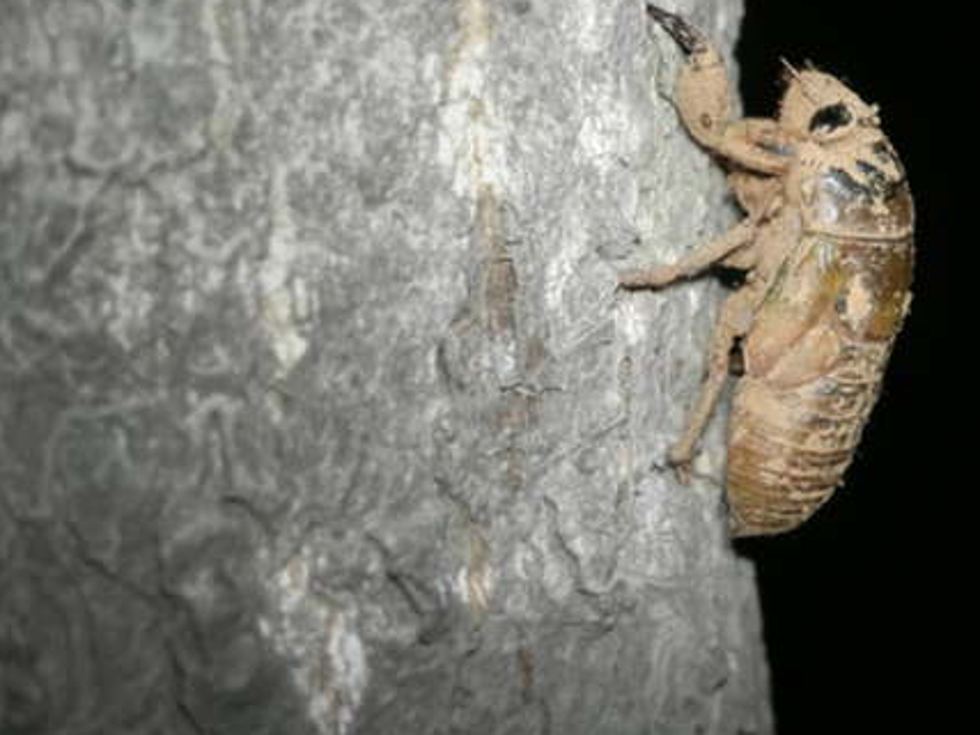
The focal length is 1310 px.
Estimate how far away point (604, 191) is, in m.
0.070
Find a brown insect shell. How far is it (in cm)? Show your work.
Pixel: (820, 315)
Opposite edges: (779, 531), (861, 104)
Size in pixels = √((861 − 779)² + (531 − 104)²) = 435 px
Actual size ≈ 2.8 cm
Distance from the camera = focal length × actual size ÷ size in pixels = 1310 × 2.8 ÷ 435 = 8.4 cm
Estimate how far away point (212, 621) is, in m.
0.060
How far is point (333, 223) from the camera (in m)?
0.060
